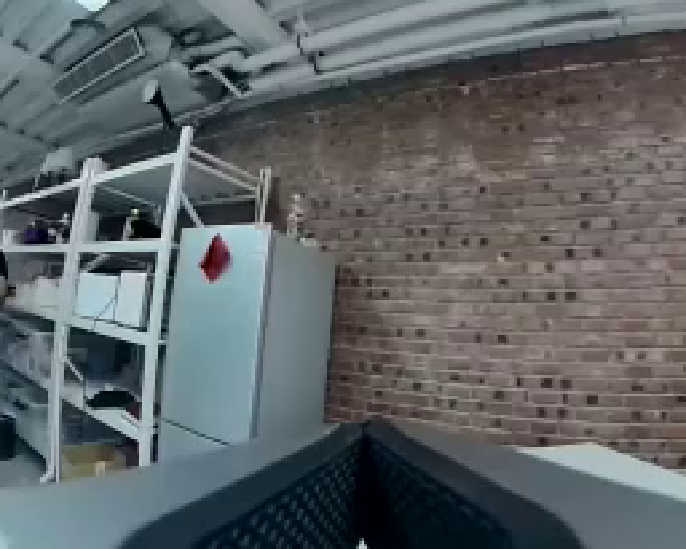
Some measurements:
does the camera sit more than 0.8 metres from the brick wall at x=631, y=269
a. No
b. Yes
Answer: b. Yes
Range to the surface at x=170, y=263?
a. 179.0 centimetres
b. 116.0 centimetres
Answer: a. 179.0 centimetres
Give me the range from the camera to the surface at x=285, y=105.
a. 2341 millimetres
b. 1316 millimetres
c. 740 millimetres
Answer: a. 2341 millimetres
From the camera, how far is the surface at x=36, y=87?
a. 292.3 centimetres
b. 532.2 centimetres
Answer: a. 292.3 centimetres
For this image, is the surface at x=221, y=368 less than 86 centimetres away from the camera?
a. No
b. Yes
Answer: a. No
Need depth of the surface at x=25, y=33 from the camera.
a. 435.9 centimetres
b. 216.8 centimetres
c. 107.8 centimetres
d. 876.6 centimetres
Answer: b. 216.8 centimetres
